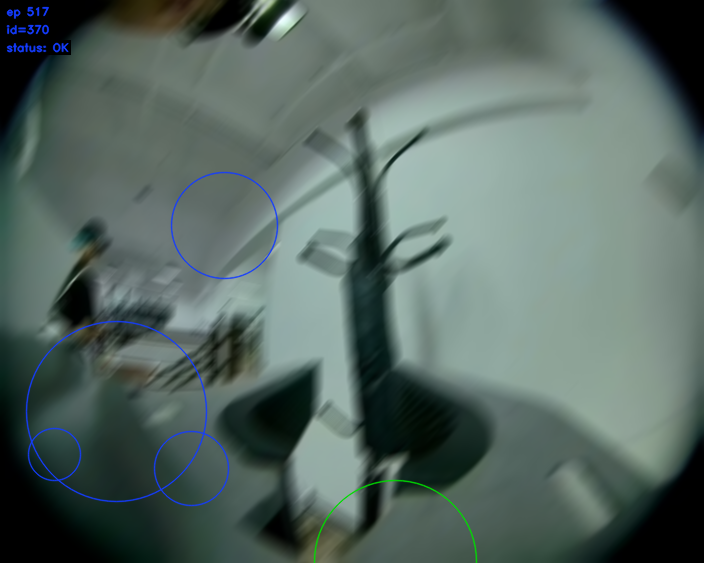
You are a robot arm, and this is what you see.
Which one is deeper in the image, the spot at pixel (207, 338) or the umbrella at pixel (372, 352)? the spot at pixel (207, 338)
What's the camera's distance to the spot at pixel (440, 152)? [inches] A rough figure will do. 25 inches
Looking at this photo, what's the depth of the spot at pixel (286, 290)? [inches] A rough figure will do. 44 inches
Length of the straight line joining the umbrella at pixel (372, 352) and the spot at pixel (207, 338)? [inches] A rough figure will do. 98 inches
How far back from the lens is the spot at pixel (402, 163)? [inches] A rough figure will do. 30 inches
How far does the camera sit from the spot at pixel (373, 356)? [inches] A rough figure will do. 8 inches
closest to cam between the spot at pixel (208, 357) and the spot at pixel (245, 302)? the spot at pixel (208, 357)
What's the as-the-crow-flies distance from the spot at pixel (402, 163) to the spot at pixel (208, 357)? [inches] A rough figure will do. 117 inches
